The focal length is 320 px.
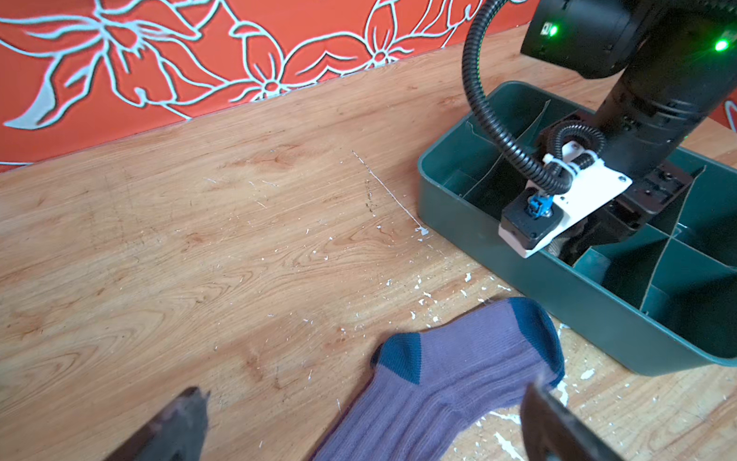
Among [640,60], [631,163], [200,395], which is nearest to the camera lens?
[200,395]

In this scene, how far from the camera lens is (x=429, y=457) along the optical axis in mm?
264

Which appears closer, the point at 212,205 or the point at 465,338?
the point at 465,338

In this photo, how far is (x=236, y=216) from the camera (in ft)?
1.382

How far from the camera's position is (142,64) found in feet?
1.552

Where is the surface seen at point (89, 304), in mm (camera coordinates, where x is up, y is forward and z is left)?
(-79, 352, 320)

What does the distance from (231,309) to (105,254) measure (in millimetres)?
190

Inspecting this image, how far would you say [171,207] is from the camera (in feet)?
1.409

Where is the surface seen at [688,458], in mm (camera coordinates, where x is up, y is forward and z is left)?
(-182, 283, -271)

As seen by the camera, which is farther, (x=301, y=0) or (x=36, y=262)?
(x=301, y=0)

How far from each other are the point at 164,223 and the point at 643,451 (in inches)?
22.02

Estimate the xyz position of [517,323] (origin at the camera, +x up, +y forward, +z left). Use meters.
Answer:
(-0.090, 0.335, -0.153)

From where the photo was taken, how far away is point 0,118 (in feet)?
1.439

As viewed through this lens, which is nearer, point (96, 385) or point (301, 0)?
point (96, 385)

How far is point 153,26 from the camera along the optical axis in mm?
448

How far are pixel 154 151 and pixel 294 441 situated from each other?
17.92 inches

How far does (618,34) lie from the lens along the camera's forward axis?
19.7 centimetres

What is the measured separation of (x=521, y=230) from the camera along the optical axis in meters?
0.238

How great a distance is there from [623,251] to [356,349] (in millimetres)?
318

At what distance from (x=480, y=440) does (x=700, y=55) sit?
30.1 centimetres

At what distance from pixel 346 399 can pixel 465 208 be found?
213mm

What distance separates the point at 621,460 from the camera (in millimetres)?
70

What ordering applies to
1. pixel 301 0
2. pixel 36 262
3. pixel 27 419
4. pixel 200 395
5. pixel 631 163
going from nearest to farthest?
pixel 200 395
pixel 631 163
pixel 27 419
pixel 36 262
pixel 301 0
